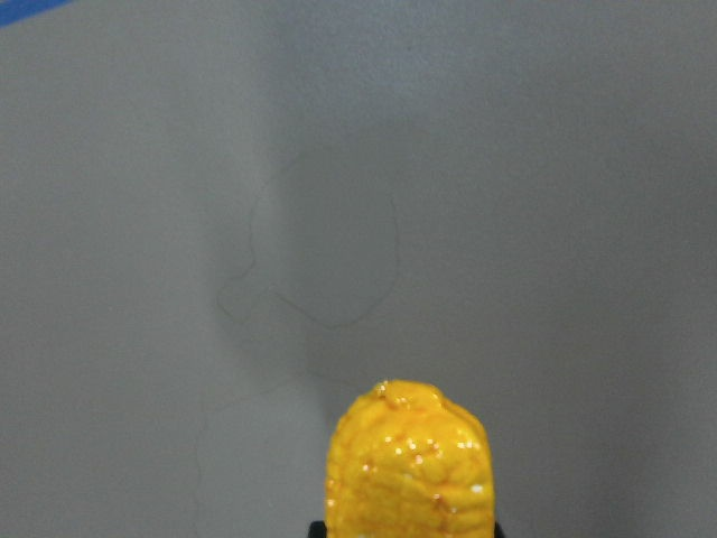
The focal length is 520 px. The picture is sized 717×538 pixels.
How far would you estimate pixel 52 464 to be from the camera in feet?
0.772

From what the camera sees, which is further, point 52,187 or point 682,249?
point 52,187

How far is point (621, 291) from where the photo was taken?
0.204 metres

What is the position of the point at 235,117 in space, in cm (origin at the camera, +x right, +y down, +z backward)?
(-5.1, -6.2, -21.4)

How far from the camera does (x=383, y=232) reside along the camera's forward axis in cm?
21.3

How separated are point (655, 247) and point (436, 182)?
8.9cm

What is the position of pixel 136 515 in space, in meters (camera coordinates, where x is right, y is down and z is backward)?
(-0.099, 0.111, -0.230)

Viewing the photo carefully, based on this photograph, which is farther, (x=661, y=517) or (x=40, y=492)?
(x=40, y=492)

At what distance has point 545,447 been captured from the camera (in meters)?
0.211

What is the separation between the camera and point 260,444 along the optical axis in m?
0.223

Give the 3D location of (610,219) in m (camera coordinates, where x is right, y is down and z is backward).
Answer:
(0.099, -0.019, -0.203)

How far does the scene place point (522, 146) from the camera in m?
0.205

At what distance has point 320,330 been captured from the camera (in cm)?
21.7

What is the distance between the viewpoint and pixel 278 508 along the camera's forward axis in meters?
0.223

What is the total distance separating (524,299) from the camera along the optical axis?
8.22 inches

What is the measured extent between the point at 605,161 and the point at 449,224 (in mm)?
64

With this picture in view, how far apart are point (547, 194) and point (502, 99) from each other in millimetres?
42

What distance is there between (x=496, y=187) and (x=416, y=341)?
0.231 ft

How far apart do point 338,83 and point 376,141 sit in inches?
1.11

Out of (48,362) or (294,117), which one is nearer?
(294,117)
